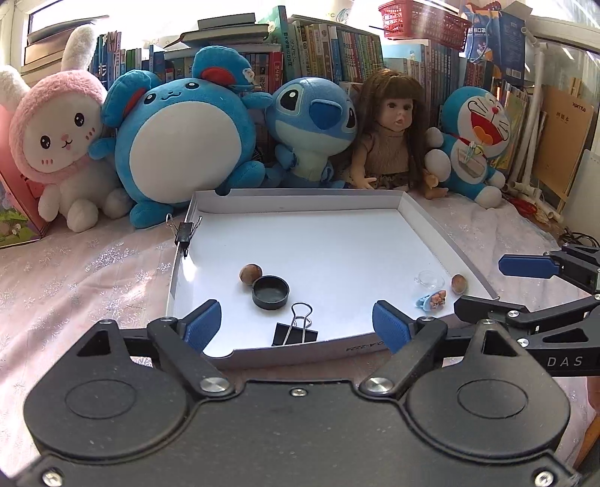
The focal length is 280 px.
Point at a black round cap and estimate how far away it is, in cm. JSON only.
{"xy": [270, 292], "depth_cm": 24.8}
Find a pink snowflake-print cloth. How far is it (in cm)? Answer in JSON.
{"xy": [75, 270], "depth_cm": 24.7}
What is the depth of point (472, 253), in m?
0.329
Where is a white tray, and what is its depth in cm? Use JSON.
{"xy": [443, 239], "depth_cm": 31.1}
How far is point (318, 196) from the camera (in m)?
0.372
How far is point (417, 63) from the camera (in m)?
0.458
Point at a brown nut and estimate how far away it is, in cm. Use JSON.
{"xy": [250, 274], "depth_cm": 24.8}
